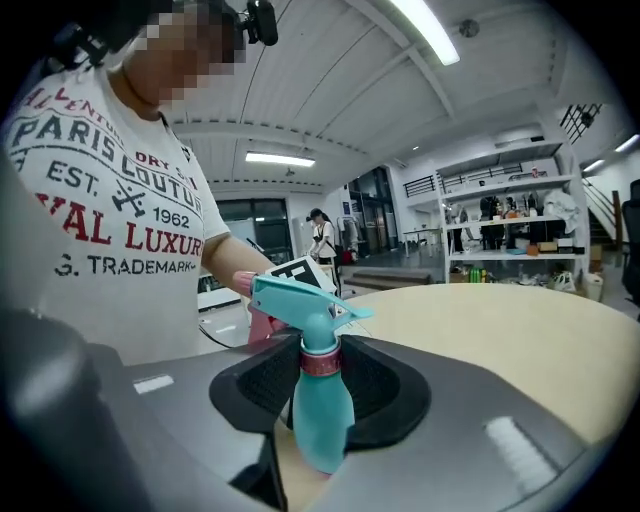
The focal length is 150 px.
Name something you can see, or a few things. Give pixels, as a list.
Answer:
- pink collar (321, 361)

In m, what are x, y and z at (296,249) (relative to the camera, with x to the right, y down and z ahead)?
(-0.643, -0.305, 4.062)

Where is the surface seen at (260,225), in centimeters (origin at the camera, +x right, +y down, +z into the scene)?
(-163.3, -96.6, 391.7)

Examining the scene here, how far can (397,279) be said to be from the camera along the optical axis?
270.1 centimetres

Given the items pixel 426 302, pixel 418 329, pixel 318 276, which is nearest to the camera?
pixel 318 276

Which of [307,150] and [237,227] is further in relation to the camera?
[237,227]

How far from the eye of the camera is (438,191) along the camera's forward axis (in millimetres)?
1632

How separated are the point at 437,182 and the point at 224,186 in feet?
13.670

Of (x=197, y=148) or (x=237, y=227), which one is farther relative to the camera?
(x=237, y=227)

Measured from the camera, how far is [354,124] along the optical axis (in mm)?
1924

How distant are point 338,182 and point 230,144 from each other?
109.79 inches

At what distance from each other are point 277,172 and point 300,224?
136.4cm

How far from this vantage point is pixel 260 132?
168.4 cm

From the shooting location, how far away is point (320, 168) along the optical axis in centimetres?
330.3

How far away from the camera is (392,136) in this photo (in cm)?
223.1

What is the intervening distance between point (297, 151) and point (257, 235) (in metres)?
2.345

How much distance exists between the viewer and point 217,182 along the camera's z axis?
287.0cm

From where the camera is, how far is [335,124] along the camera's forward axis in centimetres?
190.5
